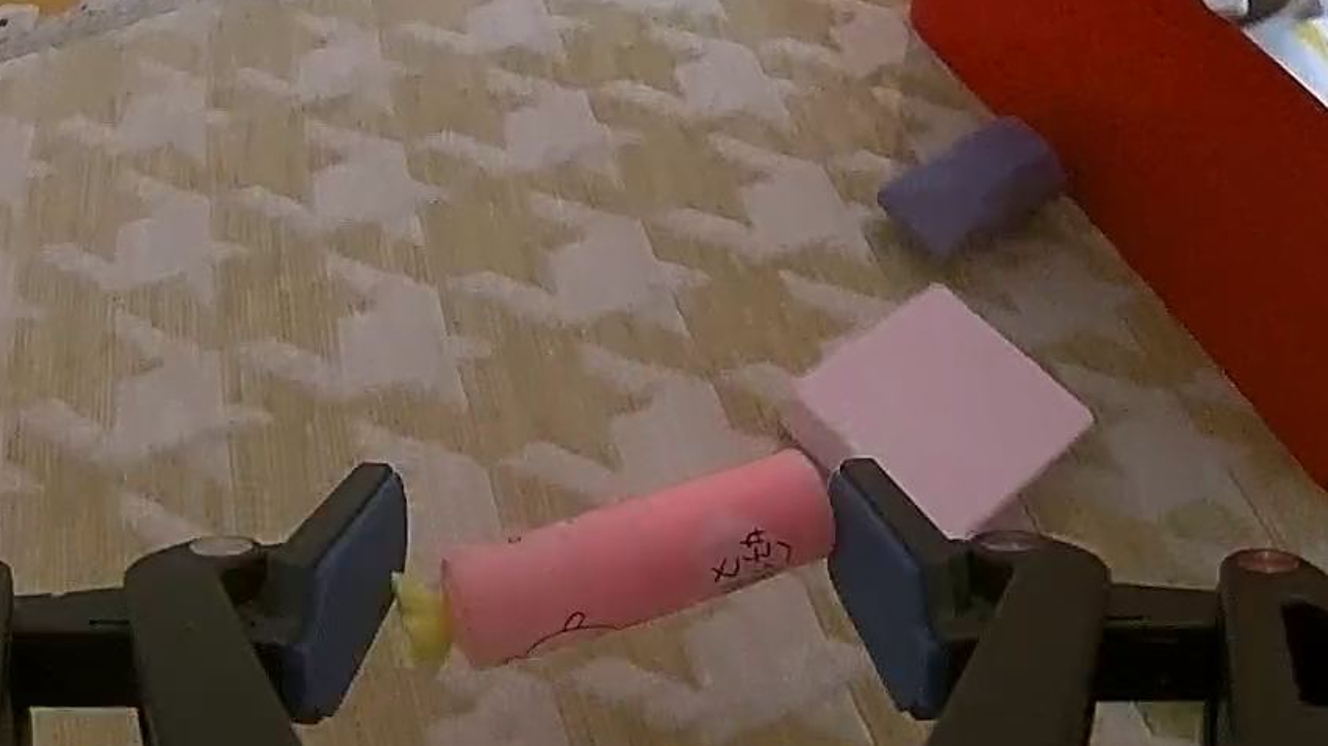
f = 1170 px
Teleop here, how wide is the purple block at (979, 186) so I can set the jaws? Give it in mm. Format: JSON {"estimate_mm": 21}
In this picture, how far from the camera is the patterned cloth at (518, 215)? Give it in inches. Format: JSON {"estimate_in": 9.8}
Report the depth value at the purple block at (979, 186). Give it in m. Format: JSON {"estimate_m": 0.238}
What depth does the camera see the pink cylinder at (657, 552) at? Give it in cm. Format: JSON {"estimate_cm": 13.8}
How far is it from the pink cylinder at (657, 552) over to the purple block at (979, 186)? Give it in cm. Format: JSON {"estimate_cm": 13.1}
